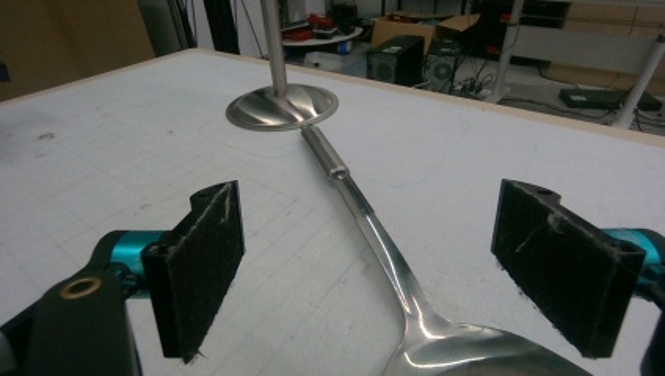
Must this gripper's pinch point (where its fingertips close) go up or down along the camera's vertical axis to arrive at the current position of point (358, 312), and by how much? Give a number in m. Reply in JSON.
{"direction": "down", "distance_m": 0.065}

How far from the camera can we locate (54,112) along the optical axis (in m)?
0.476

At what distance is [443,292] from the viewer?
0.210 meters

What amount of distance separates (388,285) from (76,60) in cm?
206.9

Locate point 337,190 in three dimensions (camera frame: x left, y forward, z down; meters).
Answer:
(-0.006, 0.288, 0.001)

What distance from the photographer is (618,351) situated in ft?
0.586

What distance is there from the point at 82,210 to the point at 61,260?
0.194 feet

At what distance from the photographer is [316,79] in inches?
20.72

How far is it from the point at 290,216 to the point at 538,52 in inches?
70.01

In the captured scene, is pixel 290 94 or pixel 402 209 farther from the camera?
pixel 290 94

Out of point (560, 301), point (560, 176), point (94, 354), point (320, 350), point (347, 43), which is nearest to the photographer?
point (94, 354)

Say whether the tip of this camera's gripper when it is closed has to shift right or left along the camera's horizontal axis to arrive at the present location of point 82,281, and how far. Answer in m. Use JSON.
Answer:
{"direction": "left", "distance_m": 0.054}

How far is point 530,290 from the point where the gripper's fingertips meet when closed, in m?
0.053

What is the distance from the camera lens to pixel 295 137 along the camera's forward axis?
14.73 inches

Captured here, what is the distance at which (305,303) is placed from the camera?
0.680 feet

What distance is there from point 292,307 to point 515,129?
0.301 meters

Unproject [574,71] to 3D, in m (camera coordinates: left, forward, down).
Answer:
(-1.417, 1.965, -0.686)

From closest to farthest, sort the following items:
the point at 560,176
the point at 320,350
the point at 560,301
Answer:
the point at 560,301
the point at 320,350
the point at 560,176

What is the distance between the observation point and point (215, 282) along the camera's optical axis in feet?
0.269

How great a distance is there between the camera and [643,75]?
4.509 feet

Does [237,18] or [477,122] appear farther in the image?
[237,18]

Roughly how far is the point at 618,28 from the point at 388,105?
1.928m

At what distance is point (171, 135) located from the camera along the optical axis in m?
0.395

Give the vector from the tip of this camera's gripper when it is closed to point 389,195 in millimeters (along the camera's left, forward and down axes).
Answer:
(-39, 171, -3)

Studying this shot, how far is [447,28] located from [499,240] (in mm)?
2499

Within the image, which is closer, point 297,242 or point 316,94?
point 297,242

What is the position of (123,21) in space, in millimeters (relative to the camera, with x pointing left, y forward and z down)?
(1082, 1752, -872)
